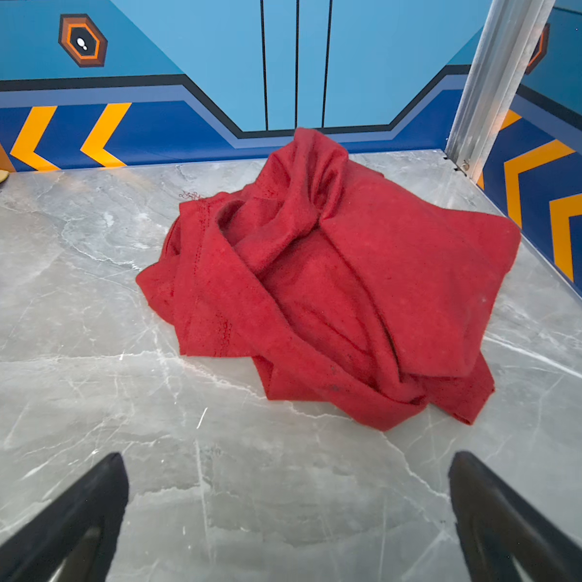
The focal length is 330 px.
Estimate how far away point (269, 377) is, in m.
0.198
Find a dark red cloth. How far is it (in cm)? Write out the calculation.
Position in the image: (316, 273)
Endpoints: (285, 399), (386, 179)
Apparent size = √((386 - 285)² + (399 - 179)²) = 242 px
Physical size ≈ 14.4 cm
Distance = focal length × physical size / apparent size = 330 × 14.4 / 242 = 19.6 cm
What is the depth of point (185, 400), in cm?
19.5
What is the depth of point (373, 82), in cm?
39.9
